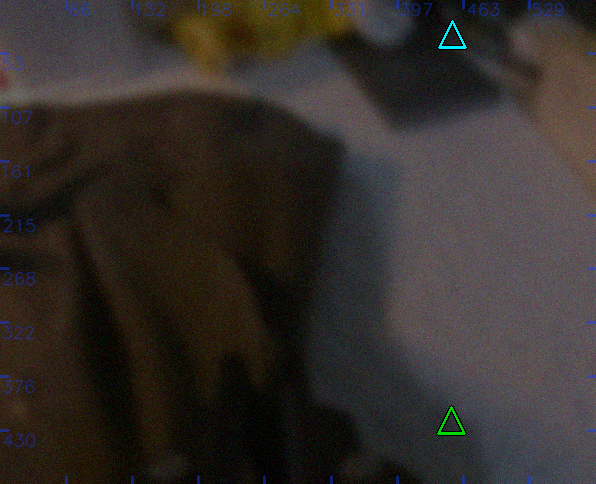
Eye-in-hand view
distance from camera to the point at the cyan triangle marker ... 27 centimetres
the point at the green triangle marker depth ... 15 centimetres
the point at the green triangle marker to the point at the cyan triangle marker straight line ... 22 centimetres
